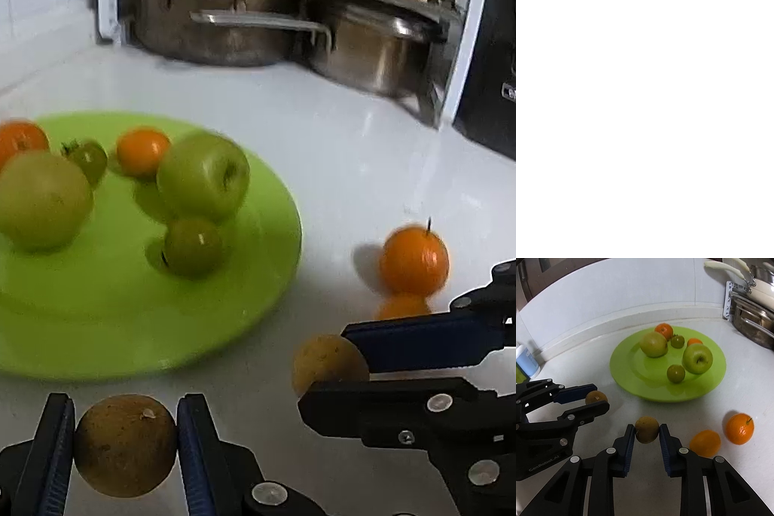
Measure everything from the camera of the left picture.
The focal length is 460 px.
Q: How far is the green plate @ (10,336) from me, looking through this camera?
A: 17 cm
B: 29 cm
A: A: 17 cm
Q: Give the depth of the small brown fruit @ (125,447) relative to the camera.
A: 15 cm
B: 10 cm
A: B: 10 cm
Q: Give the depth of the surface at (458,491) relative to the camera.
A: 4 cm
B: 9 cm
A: B: 9 cm
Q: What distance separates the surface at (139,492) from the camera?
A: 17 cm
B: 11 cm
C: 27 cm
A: B: 11 cm
